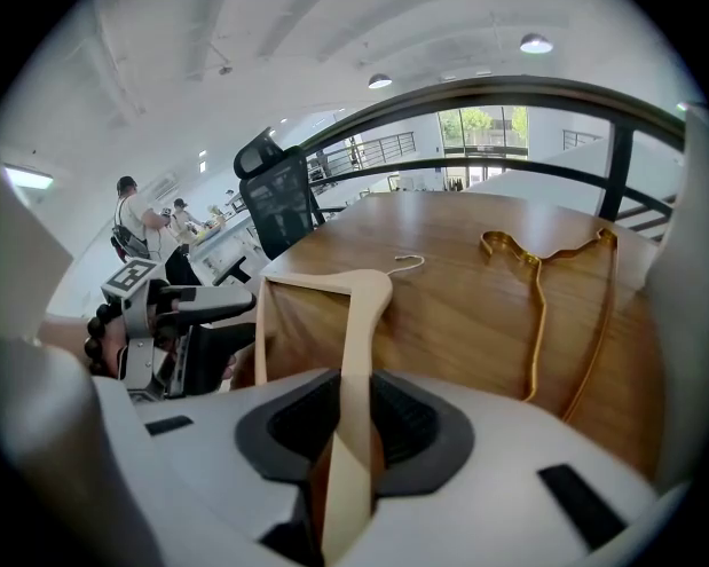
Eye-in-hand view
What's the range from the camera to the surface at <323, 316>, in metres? 0.221
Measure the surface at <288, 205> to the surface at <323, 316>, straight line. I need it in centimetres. 77.8
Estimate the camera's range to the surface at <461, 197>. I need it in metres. 0.342
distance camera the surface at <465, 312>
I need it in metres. 0.161
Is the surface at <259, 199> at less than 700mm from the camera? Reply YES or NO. NO
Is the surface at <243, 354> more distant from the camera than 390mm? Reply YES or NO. NO
